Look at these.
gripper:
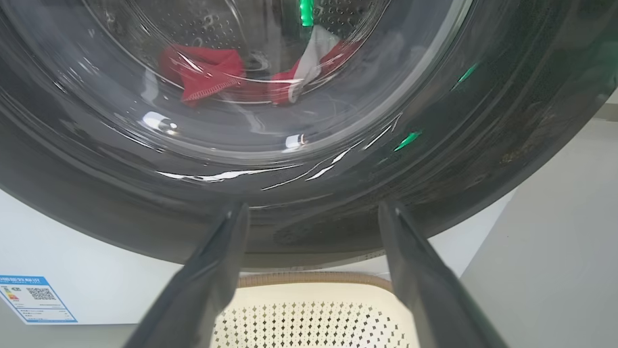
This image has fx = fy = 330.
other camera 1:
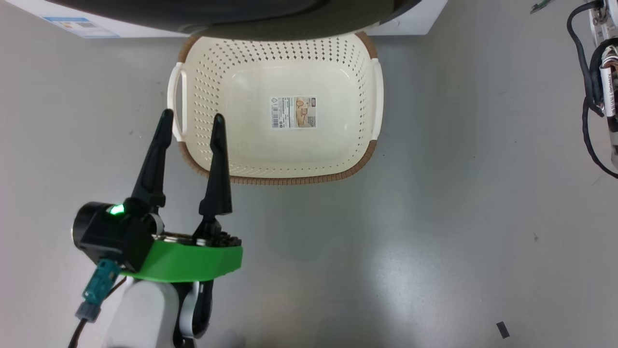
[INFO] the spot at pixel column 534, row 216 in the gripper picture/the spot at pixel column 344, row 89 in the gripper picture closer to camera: the spot at pixel column 344, row 89 in the gripper picture
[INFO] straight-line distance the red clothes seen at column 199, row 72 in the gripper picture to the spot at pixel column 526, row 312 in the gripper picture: 25 inches
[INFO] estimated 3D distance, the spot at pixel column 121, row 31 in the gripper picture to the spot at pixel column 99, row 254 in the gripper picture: 9 inches
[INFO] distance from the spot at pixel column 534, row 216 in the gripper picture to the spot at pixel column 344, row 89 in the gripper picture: 28 inches
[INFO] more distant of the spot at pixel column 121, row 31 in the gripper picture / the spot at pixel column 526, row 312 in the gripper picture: the spot at pixel column 526, row 312 in the gripper picture
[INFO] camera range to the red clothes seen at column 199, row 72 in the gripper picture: 13 inches
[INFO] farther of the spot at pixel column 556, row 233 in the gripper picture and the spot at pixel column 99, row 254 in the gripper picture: the spot at pixel column 556, row 233 in the gripper picture
